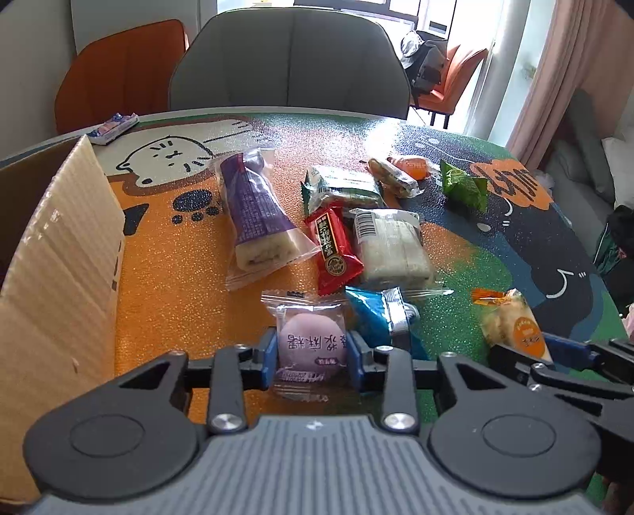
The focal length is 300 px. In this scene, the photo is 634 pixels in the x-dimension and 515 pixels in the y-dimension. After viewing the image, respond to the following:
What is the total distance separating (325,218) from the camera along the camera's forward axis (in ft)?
0.696

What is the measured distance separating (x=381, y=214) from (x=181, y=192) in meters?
0.182

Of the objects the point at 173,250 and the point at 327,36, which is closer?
the point at 173,250

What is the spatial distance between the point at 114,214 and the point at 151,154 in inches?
6.74

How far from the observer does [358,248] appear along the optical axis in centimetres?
19.6

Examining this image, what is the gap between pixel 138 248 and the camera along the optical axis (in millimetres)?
206

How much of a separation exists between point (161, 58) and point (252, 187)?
684 mm

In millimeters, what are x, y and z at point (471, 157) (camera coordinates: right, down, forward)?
(223, -153, 356)

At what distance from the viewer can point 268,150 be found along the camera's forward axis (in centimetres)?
30.6

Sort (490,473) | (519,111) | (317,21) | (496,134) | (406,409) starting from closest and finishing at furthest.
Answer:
1. (490,473)
2. (406,409)
3. (317,21)
4. (519,111)
5. (496,134)

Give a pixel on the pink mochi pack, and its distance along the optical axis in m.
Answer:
(307,344), 0.138 m

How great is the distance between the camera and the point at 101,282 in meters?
0.139

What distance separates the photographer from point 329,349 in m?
0.137

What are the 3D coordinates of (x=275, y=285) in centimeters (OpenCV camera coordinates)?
(-2.6, 1.3, 19.6)

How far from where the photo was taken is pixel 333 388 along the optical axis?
138mm

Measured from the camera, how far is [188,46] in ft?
1.777

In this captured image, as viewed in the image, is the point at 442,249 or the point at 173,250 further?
the point at 442,249

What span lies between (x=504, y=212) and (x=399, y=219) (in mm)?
174

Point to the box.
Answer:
[59,254]
